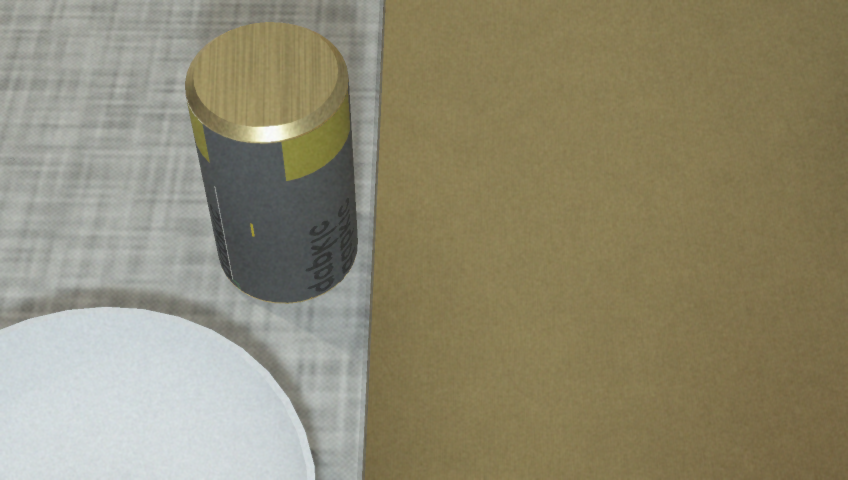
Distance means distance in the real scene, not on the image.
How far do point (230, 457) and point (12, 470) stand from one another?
92mm

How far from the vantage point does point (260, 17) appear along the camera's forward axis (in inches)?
28.34

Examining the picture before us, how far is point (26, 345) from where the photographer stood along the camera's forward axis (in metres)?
0.548

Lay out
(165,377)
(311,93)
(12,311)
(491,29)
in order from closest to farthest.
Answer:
(311,93) → (165,377) → (12,311) → (491,29)

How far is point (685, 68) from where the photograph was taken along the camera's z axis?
70.96 inches

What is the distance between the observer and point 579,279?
5.223 ft

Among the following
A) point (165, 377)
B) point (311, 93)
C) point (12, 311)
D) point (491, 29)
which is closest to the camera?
point (311, 93)

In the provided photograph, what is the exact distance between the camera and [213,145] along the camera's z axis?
524 mm

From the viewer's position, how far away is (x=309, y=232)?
1.854 ft

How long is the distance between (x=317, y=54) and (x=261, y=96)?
0.103ft

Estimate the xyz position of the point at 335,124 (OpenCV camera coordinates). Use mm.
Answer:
(-36, -46, 527)

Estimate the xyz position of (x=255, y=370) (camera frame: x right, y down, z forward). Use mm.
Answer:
(-68, 53, 532)

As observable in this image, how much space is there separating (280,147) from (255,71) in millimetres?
36

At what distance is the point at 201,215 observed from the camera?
639 mm

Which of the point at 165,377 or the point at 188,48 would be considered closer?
the point at 165,377

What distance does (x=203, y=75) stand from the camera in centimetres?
52.7

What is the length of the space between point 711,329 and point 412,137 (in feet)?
1.517

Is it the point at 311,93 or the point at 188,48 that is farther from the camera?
the point at 188,48

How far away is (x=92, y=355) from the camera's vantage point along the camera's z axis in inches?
21.94

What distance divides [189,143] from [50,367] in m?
0.156

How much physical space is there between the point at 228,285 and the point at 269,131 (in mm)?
125

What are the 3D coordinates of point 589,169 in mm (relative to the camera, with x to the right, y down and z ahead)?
(214, -91, 1695)
